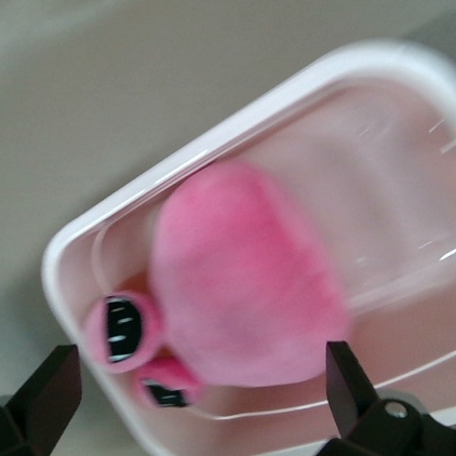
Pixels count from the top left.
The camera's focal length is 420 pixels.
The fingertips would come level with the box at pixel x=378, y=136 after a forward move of 8.0 inches.
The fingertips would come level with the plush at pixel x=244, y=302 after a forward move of 5.2 inches.
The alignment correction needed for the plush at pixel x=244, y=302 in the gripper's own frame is 0.8 inches right and 1.2 inches down.
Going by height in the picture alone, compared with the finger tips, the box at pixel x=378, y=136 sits higher.
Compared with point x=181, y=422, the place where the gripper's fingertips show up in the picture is higher.
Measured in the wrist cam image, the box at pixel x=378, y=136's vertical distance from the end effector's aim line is 3.5 inches up.
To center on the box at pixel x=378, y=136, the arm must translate right.
